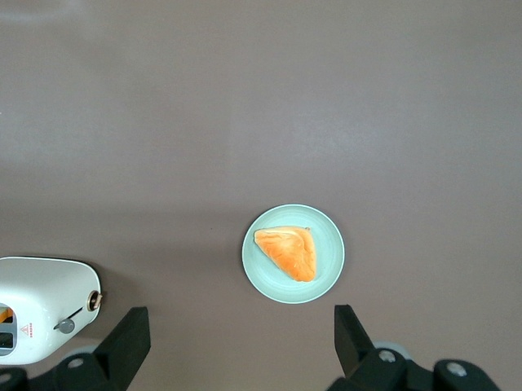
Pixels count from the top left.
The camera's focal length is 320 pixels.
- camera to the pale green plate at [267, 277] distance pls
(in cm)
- 63.3 cm
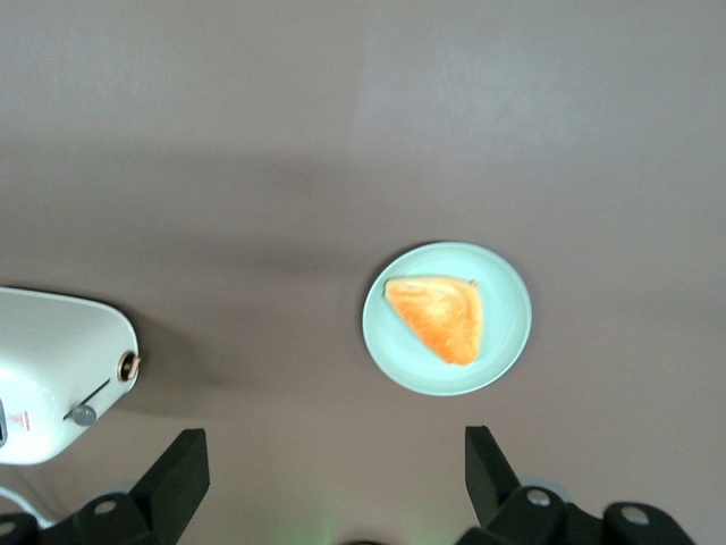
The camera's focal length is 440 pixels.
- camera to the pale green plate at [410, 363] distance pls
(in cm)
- 56.0 cm
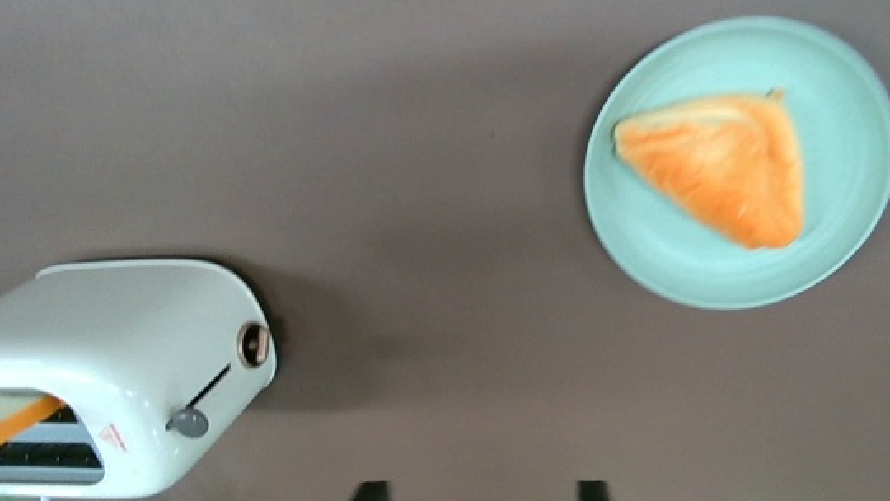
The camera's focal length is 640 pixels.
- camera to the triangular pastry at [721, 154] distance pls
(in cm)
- 40.4 cm
